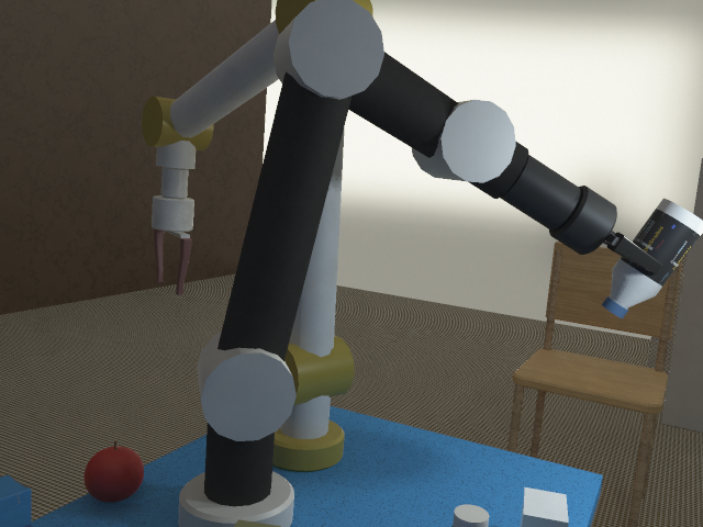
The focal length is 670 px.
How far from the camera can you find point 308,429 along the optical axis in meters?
0.837

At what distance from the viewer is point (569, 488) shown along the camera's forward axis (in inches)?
32.47

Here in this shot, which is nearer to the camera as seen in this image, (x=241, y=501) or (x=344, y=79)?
(x=344, y=79)

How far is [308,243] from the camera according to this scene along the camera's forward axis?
65.3 centimetres

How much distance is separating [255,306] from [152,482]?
285 millimetres

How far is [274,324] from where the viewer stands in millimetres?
650

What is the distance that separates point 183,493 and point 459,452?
0.388 meters

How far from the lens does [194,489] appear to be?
70.0 centimetres

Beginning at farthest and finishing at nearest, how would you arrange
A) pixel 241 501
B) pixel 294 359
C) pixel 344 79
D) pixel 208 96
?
pixel 208 96, pixel 294 359, pixel 241 501, pixel 344 79

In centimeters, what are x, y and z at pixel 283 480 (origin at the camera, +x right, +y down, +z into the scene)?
(-7.3, 23.6, 72.9)

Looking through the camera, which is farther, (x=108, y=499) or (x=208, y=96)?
(x=208, y=96)

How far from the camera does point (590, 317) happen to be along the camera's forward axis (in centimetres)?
227.7

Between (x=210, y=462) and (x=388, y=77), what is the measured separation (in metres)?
0.421

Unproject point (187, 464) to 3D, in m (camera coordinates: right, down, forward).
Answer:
(-0.200, 0.246, 0.828)

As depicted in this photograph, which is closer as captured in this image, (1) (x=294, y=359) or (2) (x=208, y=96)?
(1) (x=294, y=359)

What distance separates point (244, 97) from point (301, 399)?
43.2 cm

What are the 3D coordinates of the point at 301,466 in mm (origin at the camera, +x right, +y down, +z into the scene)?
(-61, 248, 820)

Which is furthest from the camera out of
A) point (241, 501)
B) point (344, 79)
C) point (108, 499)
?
point (108, 499)

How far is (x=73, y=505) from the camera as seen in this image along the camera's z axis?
0.722 metres

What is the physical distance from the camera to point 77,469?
2232 millimetres

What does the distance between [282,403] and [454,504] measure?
0.264 metres

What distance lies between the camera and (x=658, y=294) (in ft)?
7.098

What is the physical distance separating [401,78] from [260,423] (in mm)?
365
